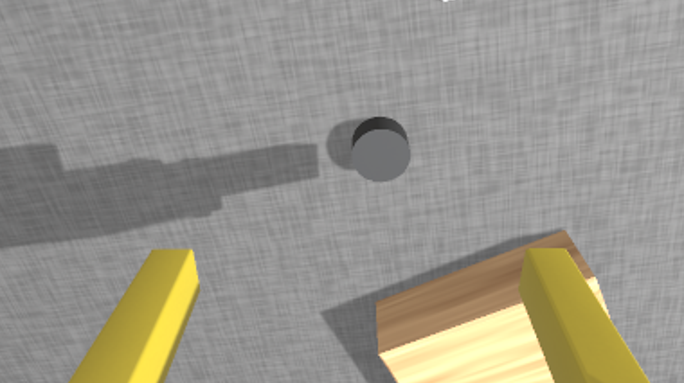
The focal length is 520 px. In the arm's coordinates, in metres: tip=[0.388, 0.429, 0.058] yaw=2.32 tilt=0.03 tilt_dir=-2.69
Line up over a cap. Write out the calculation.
Cap: at (380, 150)
Spot straight below the gripper: (357, 151)
Offset right in the image ≈ 0.008 m
Offset up in the image ≈ 0.001 m
Image right, in the arm's axes = (cos(yaw), sin(yaw)) = (cos(2.32), sin(2.32)) = (-0.681, 0.732)
Image up, in the arm's axes = (-sin(yaw), cos(yaw)) = (-0.732, -0.681)
Move = offset right × image right + offset up × image up = 0.008 × (-0.681, 0.732) + 0.001 × (-0.732, -0.681) = (-0.006, 0.005) m
New position = tip + move = (0.388, 0.429) + (-0.006, 0.005) = (0.382, 0.434) m
Distance to move = √((-0.006)² + 0.005²) = 0.008 m
Lined up already (within 0.02 m)? 0.008 < 0.02, so yes
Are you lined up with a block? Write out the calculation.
Block: at (472, 346)
Spot straight below the gripper: (357, 151)
Offset right in the image ≈ 0.040 m
Offset up in the image ≈ -0.067 m
Image right, in the arm's axes = (cos(yaw), sin(yaw)) = (cos(2.32), sin(2.32)) = (-0.681, 0.732)
Image up, in the arm's axes = (-sin(yaw), cos(yaw)) = (-0.732, -0.681)
Move = offset right × image right + offset up × image up = 0.040 × (-0.681, 0.732) + (-0.067) × (-0.732, -0.681) = (0.022, 0.075) m
New position = tip + move = (0.388, 0.429) + (0.022, 0.075) = (0.410, 0.504) m
Distance to move = √(0.022² + 0.075²) = 0.078 m
Lined up (within 0.02 m)? 0.078 ≥ 0.02, so no
